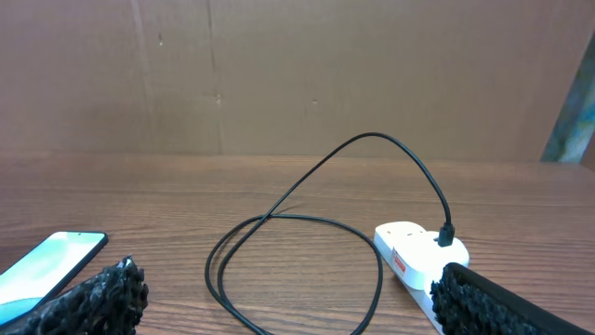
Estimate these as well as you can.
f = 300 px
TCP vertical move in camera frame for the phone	down
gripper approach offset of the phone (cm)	16.7
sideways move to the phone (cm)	27.8 left
